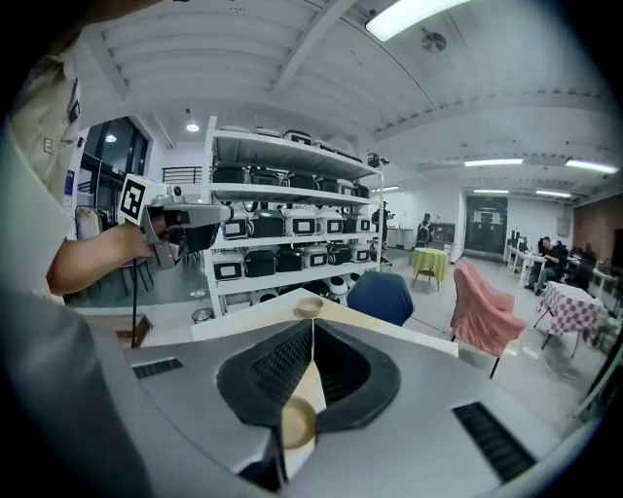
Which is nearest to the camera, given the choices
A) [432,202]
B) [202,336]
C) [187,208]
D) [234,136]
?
[187,208]

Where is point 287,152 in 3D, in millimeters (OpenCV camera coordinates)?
(-248, -898, 1230)

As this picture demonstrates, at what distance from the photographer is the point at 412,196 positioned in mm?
4530

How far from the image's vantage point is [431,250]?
231.3cm

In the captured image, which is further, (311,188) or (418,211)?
(418,211)

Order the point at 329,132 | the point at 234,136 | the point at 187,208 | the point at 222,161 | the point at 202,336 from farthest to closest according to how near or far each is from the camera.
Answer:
the point at 329,132
the point at 222,161
the point at 234,136
the point at 202,336
the point at 187,208

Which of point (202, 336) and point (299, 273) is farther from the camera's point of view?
point (299, 273)

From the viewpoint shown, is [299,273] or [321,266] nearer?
[299,273]

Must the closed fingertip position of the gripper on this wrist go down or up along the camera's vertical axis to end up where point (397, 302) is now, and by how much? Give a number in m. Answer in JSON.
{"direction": "down", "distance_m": 0.316}

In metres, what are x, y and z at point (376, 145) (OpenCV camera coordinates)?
(1.198, -1.971, 2.375)

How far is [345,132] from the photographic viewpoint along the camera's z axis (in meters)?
2.011

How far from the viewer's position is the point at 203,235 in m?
0.228

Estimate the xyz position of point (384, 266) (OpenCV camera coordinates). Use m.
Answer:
(1.314, 0.344, 2.556)

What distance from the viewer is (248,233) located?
4.104 feet

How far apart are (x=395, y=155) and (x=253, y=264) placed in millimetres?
3658

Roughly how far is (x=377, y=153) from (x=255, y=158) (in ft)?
8.219

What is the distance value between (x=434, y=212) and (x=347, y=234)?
174.39 inches

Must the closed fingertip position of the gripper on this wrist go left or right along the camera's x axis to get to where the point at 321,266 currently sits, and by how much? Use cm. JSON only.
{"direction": "right", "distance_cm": 9.9}

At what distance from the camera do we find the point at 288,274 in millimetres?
1464

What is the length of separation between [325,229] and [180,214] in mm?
1331

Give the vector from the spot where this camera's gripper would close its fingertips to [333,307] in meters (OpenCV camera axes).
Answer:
(0.099, 0.234, 0.557)

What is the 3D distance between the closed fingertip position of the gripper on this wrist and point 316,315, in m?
0.555

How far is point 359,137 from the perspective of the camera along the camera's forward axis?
209.4cm

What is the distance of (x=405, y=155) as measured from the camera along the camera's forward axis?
9.505 ft

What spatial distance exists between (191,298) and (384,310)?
2.118 m

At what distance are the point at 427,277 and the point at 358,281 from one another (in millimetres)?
2908

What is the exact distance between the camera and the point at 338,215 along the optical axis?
155.5 centimetres
